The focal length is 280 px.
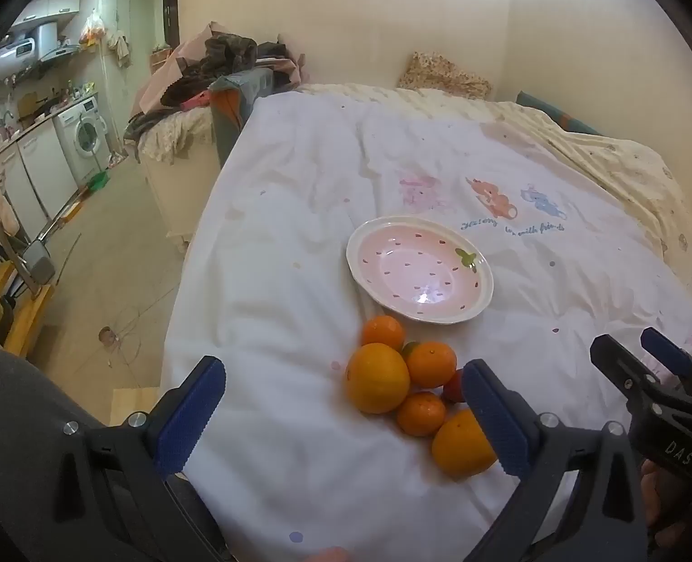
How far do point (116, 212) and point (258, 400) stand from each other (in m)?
1.833

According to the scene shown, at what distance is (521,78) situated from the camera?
1.172 metres

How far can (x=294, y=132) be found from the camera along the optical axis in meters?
0.570

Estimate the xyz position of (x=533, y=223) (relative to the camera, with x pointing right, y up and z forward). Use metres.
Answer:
(0.374, 0.114, 0.458)

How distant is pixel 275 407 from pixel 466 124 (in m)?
1.049

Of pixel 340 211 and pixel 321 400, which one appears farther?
pixel 340 211

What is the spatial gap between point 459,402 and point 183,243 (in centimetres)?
109.2

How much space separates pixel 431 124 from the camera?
0.802 m

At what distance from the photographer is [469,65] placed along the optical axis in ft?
4.204

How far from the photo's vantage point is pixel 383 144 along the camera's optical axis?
2.009ft

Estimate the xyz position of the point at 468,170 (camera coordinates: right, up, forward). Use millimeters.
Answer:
(290, 259, 578)

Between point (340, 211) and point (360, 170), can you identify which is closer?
point (340, 211)

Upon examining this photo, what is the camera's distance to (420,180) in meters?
0.533

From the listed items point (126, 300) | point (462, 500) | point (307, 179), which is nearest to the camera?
point (462, 500)

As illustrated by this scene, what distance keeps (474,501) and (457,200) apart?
486 mm

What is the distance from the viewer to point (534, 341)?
27.3cm

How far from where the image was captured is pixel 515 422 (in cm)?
6.3

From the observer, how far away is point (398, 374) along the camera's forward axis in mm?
216

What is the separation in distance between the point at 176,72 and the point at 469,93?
165.6 cm

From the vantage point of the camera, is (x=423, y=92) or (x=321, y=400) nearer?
(x=321, y=400)

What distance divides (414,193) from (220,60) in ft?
2.423

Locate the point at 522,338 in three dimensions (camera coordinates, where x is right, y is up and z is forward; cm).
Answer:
(21.0, -6.8, 28.0)

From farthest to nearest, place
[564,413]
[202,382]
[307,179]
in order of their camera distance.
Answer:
[307,179] → [564,413] → [202,382]
